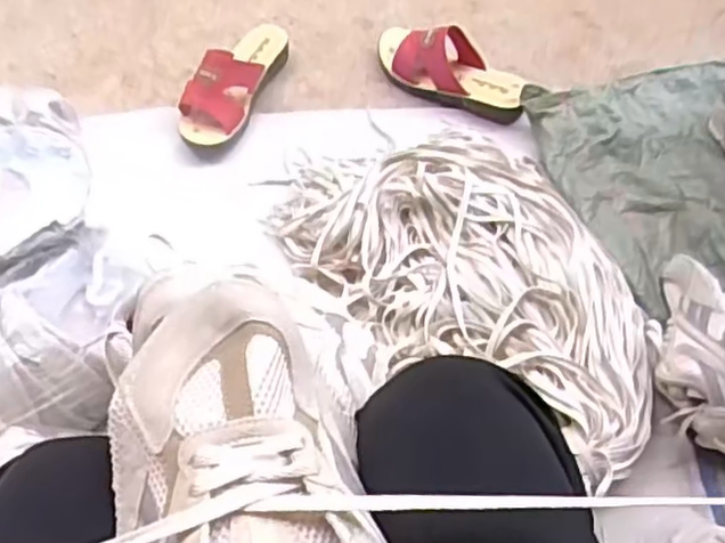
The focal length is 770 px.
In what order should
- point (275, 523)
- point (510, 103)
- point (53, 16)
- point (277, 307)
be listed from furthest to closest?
point (53, 16) → point (510, 103) → point (277, 307) → point (275, 523)

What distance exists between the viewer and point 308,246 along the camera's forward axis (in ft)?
3.104

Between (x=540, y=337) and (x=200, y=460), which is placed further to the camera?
(x=540, y=337)

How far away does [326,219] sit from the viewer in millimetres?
922

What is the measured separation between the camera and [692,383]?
77.3 centimetres

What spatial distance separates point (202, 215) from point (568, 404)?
497 millimetres

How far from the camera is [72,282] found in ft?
2.747

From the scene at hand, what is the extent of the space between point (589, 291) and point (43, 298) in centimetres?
58.1

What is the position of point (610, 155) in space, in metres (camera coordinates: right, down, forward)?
(0.328, -0.153, 1.019)

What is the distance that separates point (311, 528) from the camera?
1.049 feet

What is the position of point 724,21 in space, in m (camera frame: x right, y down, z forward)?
(0.565, -0.391, 1.201)

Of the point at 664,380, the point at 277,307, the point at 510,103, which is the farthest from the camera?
the point at 510,103

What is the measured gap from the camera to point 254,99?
3.558 ft

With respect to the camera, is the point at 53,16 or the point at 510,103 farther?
the point at 53,16

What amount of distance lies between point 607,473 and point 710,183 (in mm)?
474

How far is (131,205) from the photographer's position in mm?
934

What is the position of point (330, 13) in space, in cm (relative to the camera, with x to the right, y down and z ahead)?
(-5.0, -39.6, 118.1)

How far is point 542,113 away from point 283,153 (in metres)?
0.352

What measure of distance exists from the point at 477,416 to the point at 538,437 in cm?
3.9

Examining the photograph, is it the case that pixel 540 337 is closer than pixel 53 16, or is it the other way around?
pixel 540 337

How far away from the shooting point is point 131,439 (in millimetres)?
347

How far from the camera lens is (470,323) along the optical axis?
2.709 feet

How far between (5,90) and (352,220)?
42.0 cm
